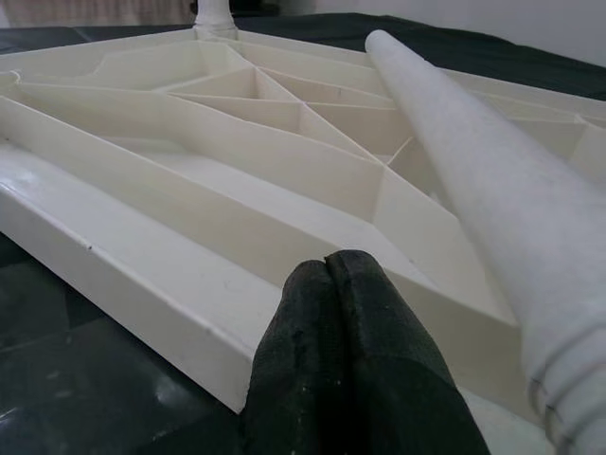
Estimate the distance from the camera to the point at (x=24, y=287).

0.151 meters

Estimate the distance from the camera to the point at (x=151, y=168).

0.156 meters

Estimate the distance from the camera to the point at (x=247, y=224).

0.137 meters

Estimate the distance from the camera to the point at (x=63, y=340).

0.132 meters

Estimate the distance from the camera to the point at (x=175, y=141).

0.222 meters

Estimate the distance from the camera to the point at (x=244, y=85).

0.270 meters

